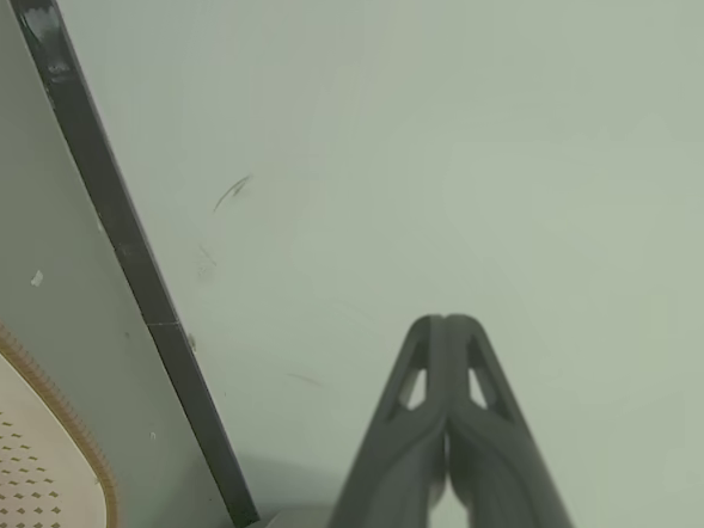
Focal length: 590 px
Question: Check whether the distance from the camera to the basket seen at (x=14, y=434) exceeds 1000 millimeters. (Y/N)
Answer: N

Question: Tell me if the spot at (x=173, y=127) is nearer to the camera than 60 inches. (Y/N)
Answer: Y

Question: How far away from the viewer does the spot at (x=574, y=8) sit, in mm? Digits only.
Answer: 471

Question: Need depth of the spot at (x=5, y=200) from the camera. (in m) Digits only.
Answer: 0.59

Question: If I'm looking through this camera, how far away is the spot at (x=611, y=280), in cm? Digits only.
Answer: 58

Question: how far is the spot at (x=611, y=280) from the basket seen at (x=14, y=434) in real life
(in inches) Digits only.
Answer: 21

